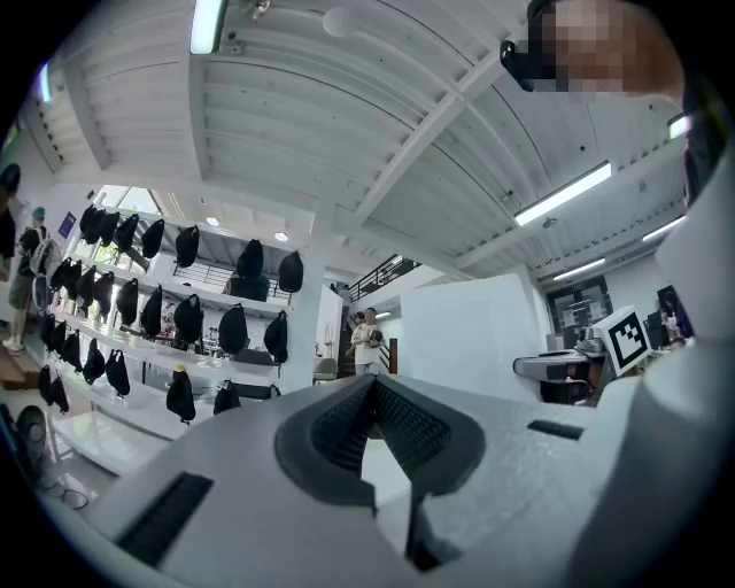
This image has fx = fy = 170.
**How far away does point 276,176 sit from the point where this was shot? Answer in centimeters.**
roughly 151.6 centimeters

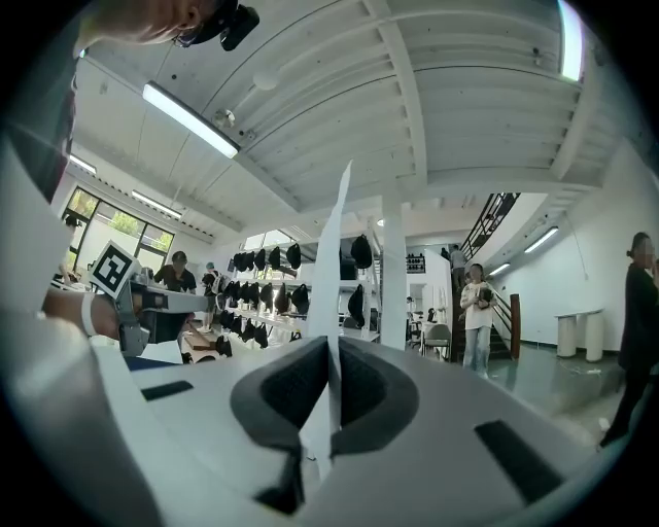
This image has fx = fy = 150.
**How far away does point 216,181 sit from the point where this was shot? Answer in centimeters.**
roughly 203.1 centimeters

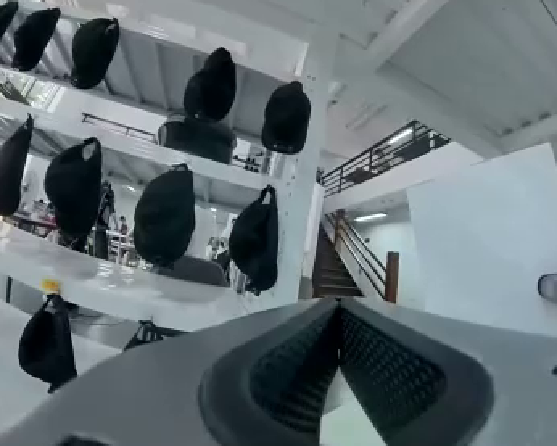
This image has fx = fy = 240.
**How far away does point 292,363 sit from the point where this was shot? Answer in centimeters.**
roughly 7.6 centimeters

